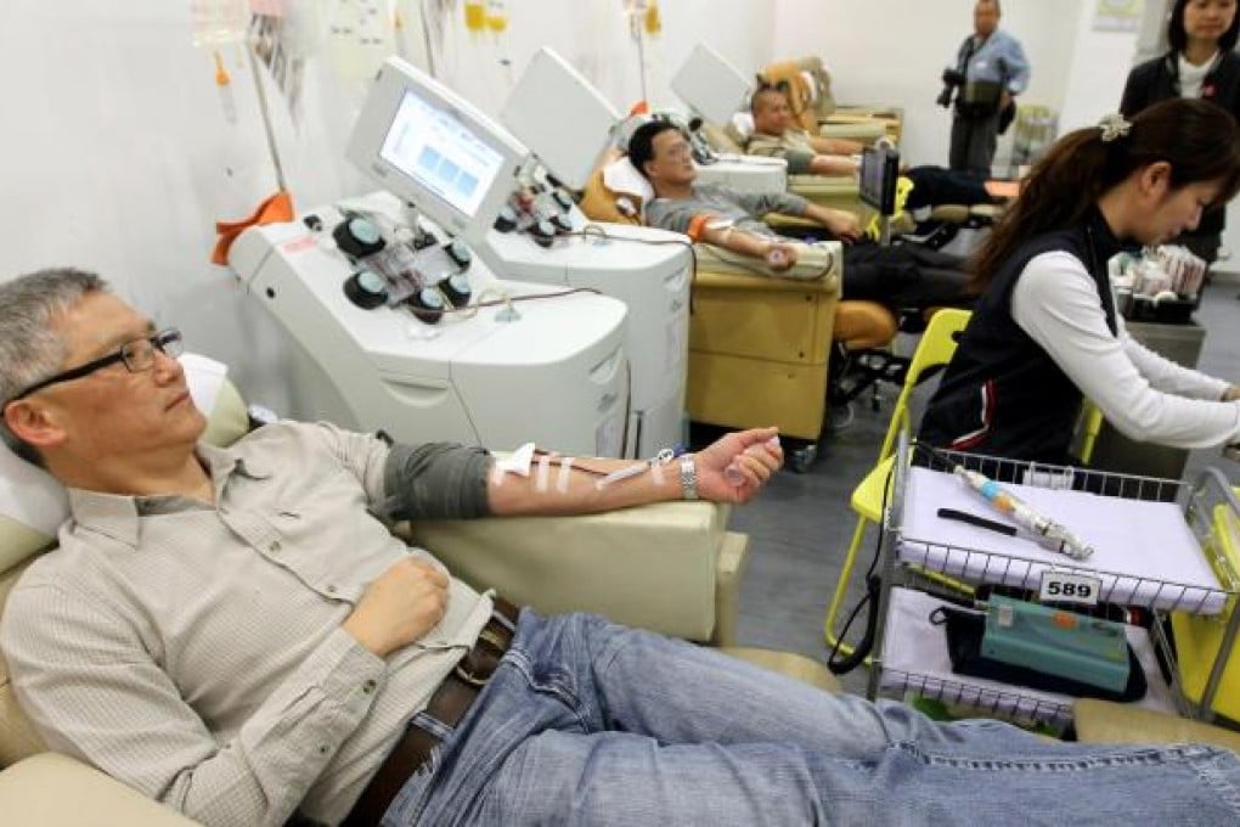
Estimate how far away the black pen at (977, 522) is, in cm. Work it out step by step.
Edges: (936, 510), (1018, 531)
Real size across the view ≈ 12.2 cm
Apparent size = sqrt((1018 - 936)^2 + (531 - 510)^2) = 85 px
Focal length ≈ 800 px
Depth = focal length * real size / apparent size = 800 * 12.2 / 85 = 114.8 cm
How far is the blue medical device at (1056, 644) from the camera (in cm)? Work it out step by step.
Edges: (984, 626), (1130, 660)
Real size across the view ≈ 24.0 cm
Apparent size = sqrt((1130 - 984)^2 + (660 - 626)^2) = 150 px
Depth = focal length * real size / apparent size = 800 * 24.0 / 150 = 128.0 cm
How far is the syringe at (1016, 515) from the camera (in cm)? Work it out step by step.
Edges: (953, 467), (1088, 559)
Real size across the view ≈ 23.4 cm
Apparent size = sqrt((1088 - 953)^2 + (559 - 467)^2) = 163 px
Depth = focal length * real size / apparent size = 800 * 23.4 / 163 = 114.8 cm
